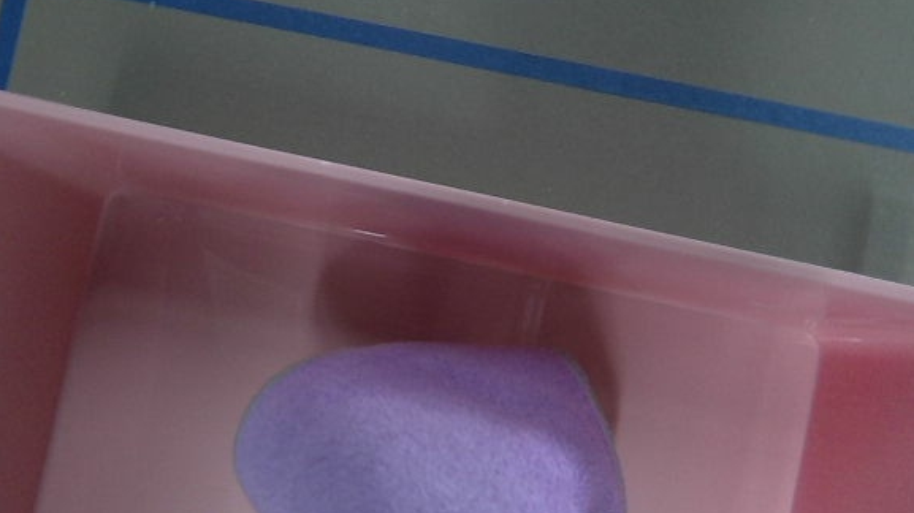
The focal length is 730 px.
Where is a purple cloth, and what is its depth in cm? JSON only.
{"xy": [452, 471], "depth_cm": 19.7}
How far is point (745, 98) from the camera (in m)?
0.310
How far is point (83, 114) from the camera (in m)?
0.204
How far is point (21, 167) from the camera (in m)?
0.242
